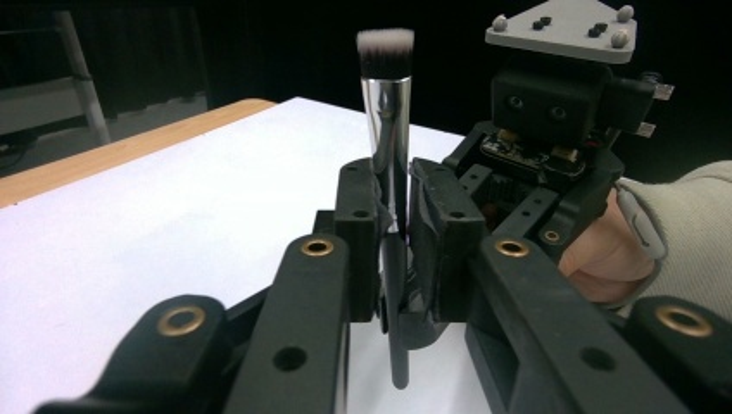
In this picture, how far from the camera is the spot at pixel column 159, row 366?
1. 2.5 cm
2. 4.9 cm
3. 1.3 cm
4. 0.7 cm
2
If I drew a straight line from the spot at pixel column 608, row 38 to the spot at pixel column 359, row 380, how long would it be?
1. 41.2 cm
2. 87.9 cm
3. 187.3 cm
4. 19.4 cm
4
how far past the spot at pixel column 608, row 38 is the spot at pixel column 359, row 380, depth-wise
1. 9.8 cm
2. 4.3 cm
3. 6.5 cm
3
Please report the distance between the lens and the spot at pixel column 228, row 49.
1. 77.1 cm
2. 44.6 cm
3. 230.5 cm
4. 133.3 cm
4
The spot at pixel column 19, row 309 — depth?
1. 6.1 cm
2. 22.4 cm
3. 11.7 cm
2
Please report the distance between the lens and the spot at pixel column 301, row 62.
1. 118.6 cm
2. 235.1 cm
1
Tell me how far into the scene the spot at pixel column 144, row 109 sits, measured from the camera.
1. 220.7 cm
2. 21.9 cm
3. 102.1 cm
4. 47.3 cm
1
